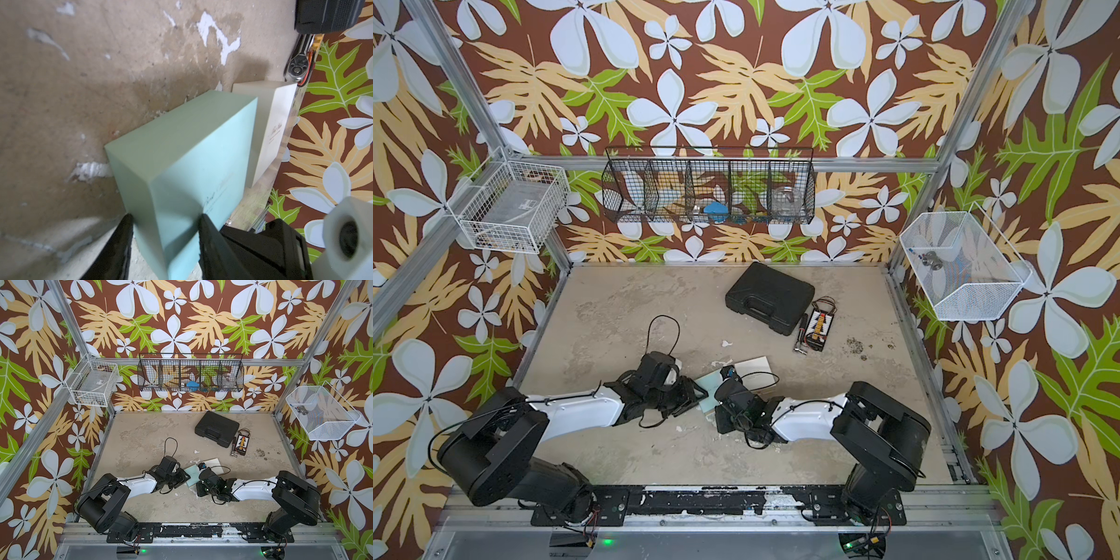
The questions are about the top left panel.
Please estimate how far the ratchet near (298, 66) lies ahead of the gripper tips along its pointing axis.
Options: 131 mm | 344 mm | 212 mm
212 mm

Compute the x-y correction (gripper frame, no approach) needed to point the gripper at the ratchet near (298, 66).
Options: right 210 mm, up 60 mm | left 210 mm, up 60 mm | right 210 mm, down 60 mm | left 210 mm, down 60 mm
right 210 mm, up 60 mm

